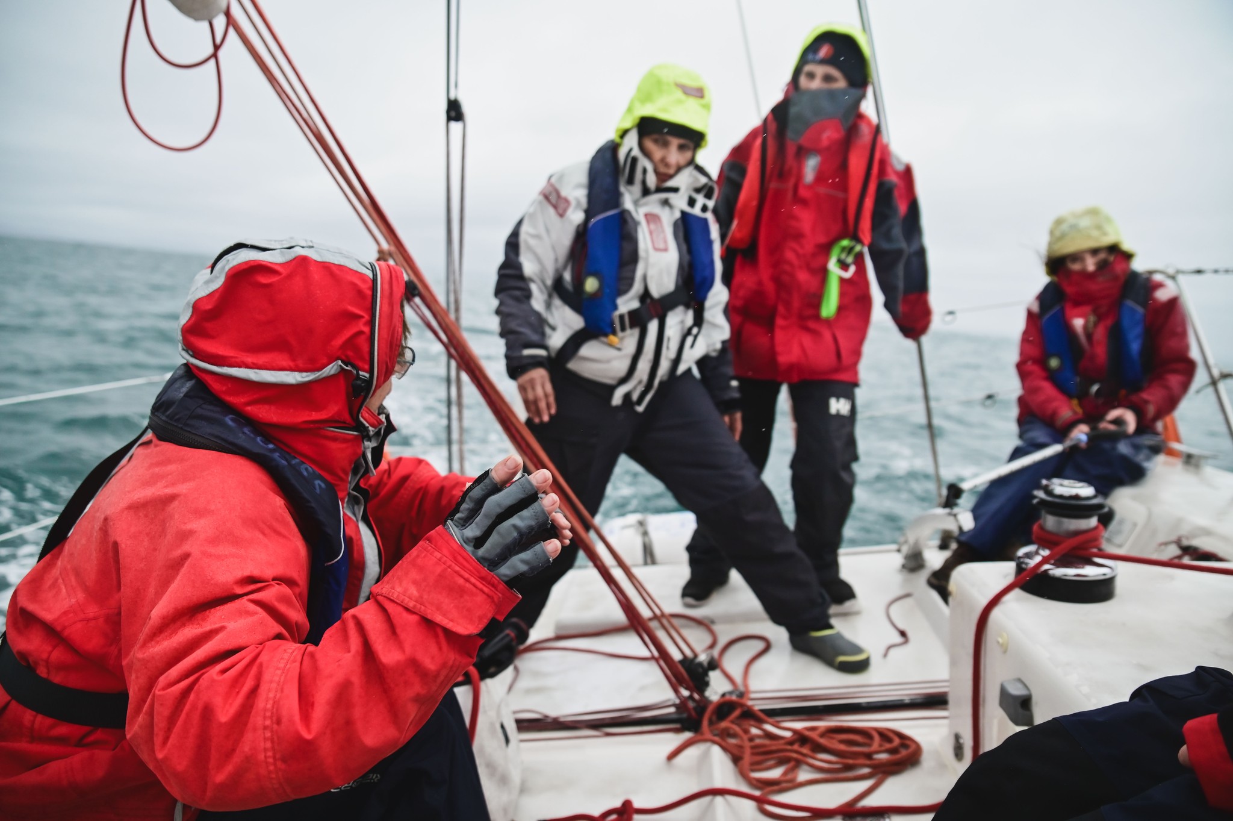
**Question:** what depth is the black sailing trousers at column 689, row 480 at
1. 2.13 meters
2. 5.15 meters
3. 3.31 meters
4. 8.00 meters
**Answer:** 1. 2.13 meters

**Question:** Determine the distance from the jacket cuff at column 447, row 586 to the point at column 1097, row 370.
1. 2.41 meters
2. 5.00 meters
3. 7.21 meters
4. 3.47 meters
**Answer:** 1. 2.41 meters

**Question:** Ranking the point at column 840, row 255 and the gray and black glove at column 502, row 526 by distance from the camera, which comes out farther?
1. the point at column 840, row 255
2. the gray and black glove at column 502, row 526
**Answer:** 1. the point at column 840, row 255

**Question:** Give me the range from the camera to the jacket cuff at column 447, row 586.
1. 1.06 meters
2. 0.63 meters
3. 1.78 meters
4. 2.99 meters
**Answer:** 1. 1.06 meters

**Question:** What distance separates the green plastic safety clip from the camera?
1. 1.45 meters
2. 2.33 meters
3. 0.90 meters
4. 0.56 meters
**Answer:** 2. 2.33 meters

**Question:** When you look at this picture and think about how far things are from the camera, which would you say is nearer, the point at column 571, row 277 or the point at column 1097, row 370?
1. the point at column 1097, row 370
2. the point at column 571, row 277
**Answer:** 2. the point at column 571, row 277

**Question:** How distant is the black sailing trousers at column 689, row 480 from the gray and black glove at column 502, row 526?
1. 4.93 meters
2. 0.51 meters
3. 1.09 meters
4. 2.31 meters
**Answer:** 3. 1.09 meters

**Question:** Let me know the depth of the point at column 586, row 214.
1. 0.61 meters
2. 1.10 meters
3. 2.01 meters
**Answer:** 3. 2.01 meters

